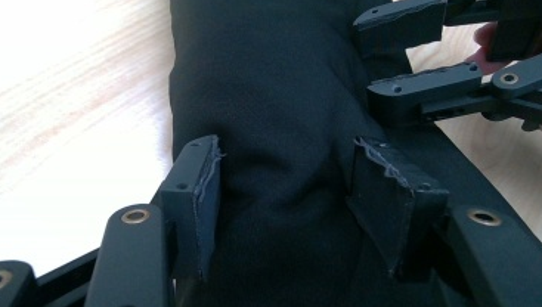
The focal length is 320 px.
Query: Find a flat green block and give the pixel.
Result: Not in frame.
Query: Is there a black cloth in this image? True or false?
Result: True.
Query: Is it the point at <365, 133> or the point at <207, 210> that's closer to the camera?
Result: point at <207, 210>
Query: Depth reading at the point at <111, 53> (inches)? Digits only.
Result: 5.9
